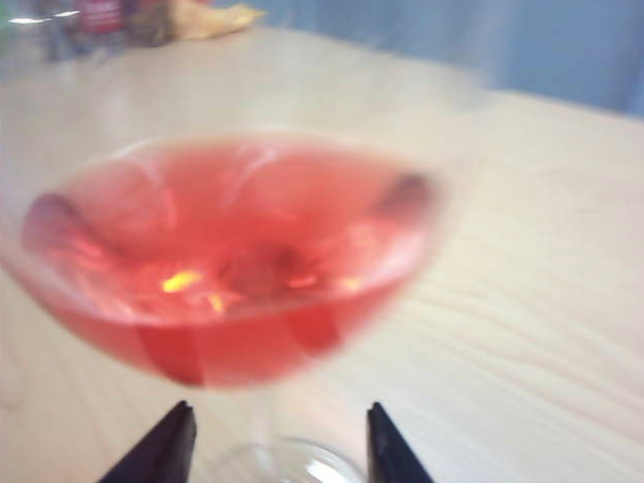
Query: Need depth of the spot at pixel (125, 466) from the camera. I need it in centimetres. Format: JSON
Result: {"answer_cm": 7.3}
Query: How far from the camera would you say the spot at pixel (48, 450) is, in centimetres? Format: JSON
Result: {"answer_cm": 19.0}
Query: Is it the spot at pixel (16, 379) or the spot at pixel (549, 288) that's closer to the camera? Format: JSON
Result: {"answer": "spot at pixel (16, 379)"}
Query: The spot at pixel (33, 402) and the spot at pixel (16, 379): distance, in centimetres? Format: JSON
Result: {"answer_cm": 1.9}
Query: Between the spot at pixel (48, 450) and the spot at pixel (125, 466), how far is it, in centimetres? Format: JSON
Result: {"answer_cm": 15.1}
Query: Please compute the straight-line distance between the spot at pixel (622, 376) and the spot at pixel (544, 333). I need it in centimetres. Format: JSON
Result: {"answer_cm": 3.8}
